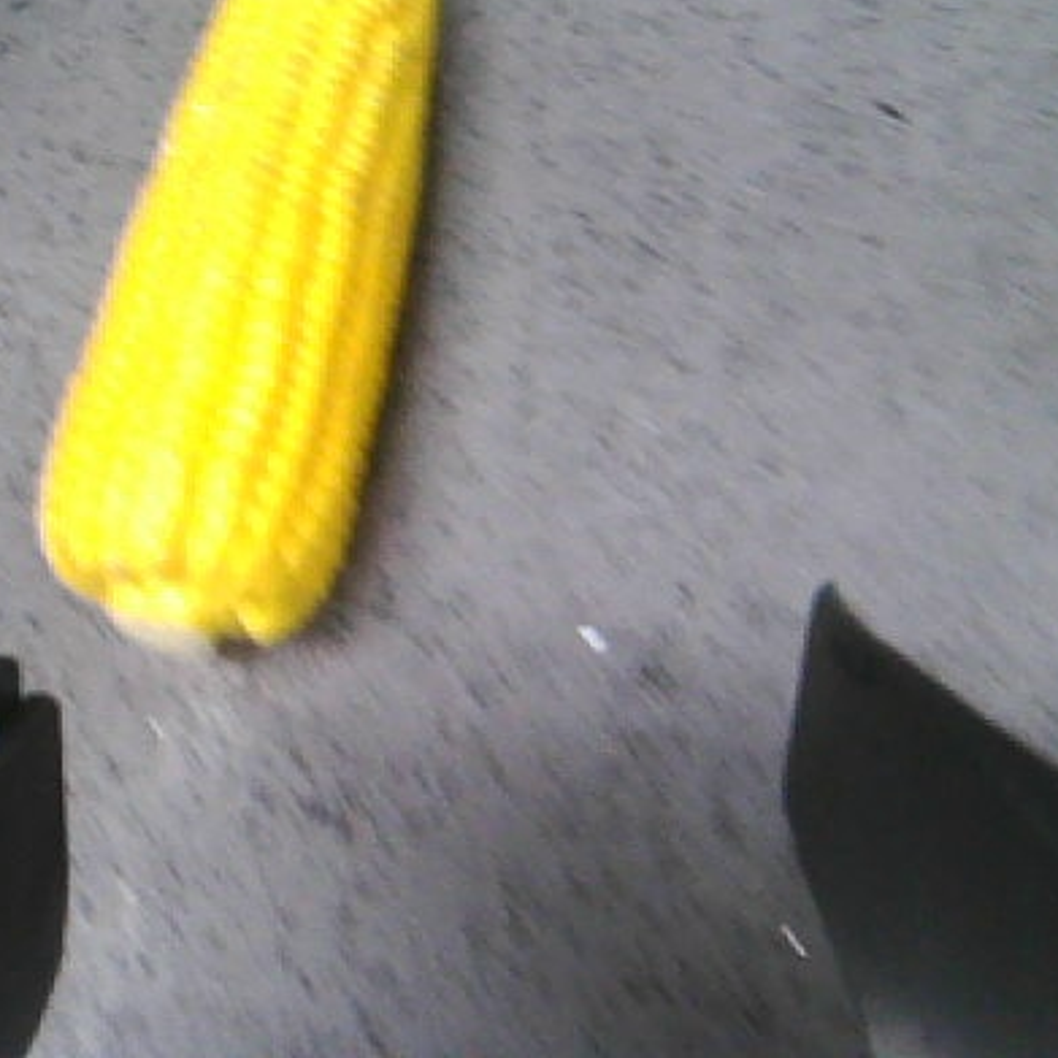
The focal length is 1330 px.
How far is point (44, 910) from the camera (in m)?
0.112
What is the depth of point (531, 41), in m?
0.303
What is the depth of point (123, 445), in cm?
21.2
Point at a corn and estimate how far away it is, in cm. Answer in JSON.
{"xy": [217, 420], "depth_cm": 21.3}
